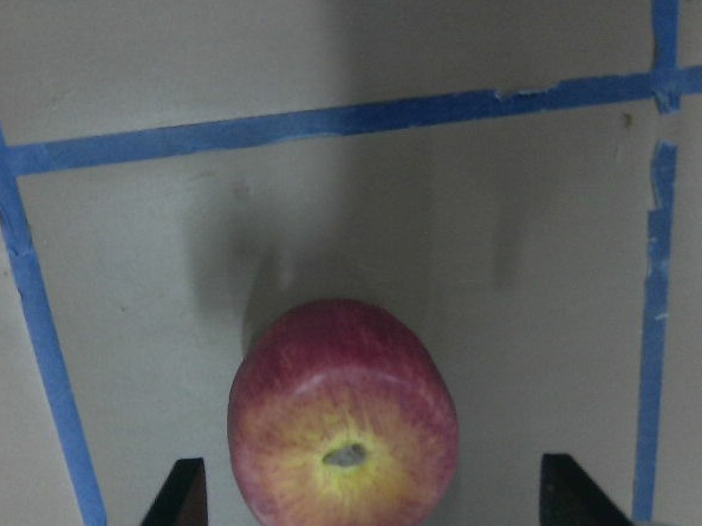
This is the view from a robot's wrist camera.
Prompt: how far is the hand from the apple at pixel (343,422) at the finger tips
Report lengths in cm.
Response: 1.7cm.

